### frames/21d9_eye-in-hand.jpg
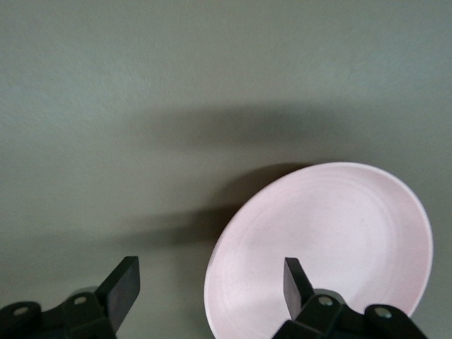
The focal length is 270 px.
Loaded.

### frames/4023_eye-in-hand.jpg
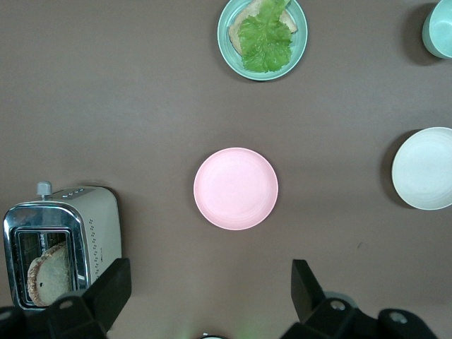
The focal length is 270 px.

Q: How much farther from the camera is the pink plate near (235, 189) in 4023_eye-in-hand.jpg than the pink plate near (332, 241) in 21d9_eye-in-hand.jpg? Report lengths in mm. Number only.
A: 421
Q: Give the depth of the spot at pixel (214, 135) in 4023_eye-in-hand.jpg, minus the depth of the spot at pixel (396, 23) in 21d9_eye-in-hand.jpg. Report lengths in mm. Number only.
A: 435
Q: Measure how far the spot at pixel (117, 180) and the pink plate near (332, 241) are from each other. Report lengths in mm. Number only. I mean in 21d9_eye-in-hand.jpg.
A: 189
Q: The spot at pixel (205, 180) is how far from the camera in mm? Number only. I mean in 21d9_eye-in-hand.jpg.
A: 217
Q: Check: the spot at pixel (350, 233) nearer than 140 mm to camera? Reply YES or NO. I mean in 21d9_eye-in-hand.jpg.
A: NO.
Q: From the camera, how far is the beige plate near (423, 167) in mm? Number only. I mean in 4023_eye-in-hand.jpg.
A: 655
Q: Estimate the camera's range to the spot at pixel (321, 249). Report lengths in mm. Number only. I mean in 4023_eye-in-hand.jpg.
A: 690
